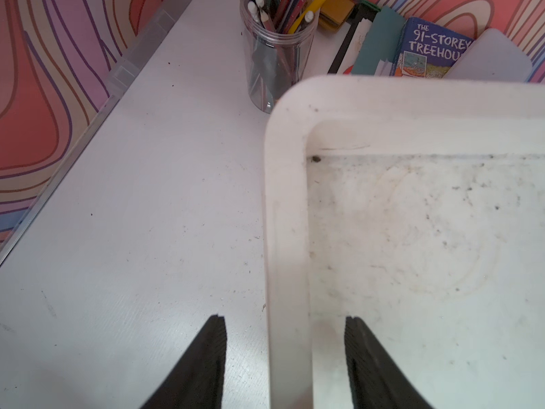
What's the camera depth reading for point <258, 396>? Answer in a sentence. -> It's about 321 mm away.
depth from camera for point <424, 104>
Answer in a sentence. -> It's 80 mm away.
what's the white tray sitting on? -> it's on a white, slightly marked tabletop.
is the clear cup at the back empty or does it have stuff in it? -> it has stuff in it
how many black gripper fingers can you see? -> there are two black gripper fingers.
